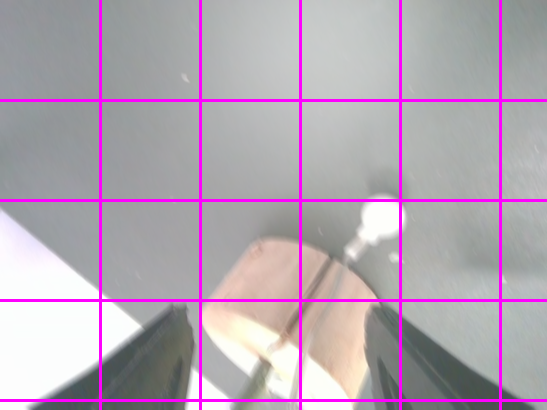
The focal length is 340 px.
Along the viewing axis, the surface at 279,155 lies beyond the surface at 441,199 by 0.03 m.
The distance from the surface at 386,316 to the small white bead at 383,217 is 0.06 m.
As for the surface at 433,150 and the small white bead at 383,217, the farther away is the small white bead at 383,217.
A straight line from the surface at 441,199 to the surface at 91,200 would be 0.30 m long.
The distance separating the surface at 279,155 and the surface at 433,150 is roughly 0.06 m.
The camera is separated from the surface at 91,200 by 0.31 m.
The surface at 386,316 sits 0.08 m from the camera.
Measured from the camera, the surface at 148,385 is 0.06 m away.
